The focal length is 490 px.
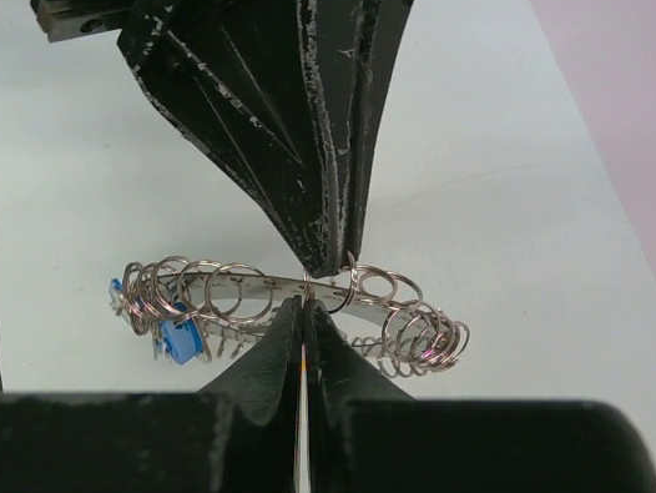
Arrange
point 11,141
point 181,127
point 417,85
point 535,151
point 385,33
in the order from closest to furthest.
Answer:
point 385,33
point 181,127
point 11,141
point 417,85
point 535,151

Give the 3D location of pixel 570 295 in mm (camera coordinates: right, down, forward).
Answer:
(270, 54, 551)

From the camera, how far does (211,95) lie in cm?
13.4

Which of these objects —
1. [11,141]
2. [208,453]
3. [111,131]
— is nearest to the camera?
[208,453]

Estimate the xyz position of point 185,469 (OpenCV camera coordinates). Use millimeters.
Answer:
(-9, 14, 31)

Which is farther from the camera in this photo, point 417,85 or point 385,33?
point 417,85

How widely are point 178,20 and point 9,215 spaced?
11.63 inches

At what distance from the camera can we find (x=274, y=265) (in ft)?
1.353

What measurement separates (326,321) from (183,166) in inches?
12.60

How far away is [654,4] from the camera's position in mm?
576

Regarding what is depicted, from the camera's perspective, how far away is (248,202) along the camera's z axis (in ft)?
1.379

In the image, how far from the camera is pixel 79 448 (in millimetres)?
31

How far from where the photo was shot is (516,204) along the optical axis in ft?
1.842

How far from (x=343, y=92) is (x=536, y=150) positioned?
55.6 centimetres

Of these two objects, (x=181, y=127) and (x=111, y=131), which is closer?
(x=181, y=127)

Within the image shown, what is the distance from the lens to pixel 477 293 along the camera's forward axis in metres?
0.497

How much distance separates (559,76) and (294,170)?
665 mm

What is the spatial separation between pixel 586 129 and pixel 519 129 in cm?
12.6

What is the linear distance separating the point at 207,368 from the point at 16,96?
0.257 metres

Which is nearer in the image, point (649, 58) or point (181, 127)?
point (181, 127)

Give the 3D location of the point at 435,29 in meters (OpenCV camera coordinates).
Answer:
(0.130, -0.263, 0.598)

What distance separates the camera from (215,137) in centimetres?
14.1

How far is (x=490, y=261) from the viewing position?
1.699ft
